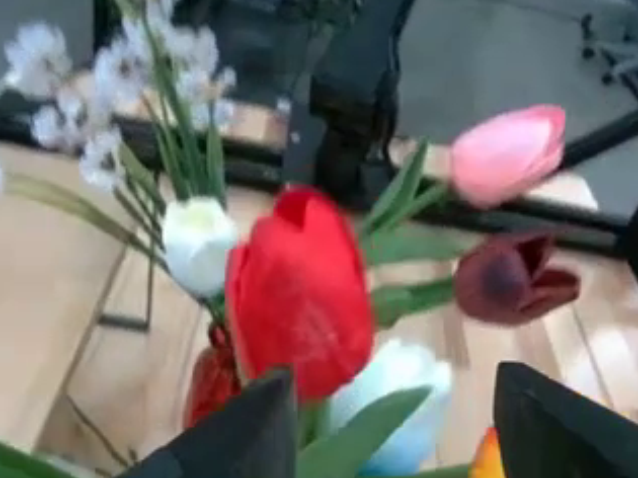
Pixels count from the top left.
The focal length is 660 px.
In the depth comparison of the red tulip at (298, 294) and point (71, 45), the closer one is the red tulip at (298, 294).
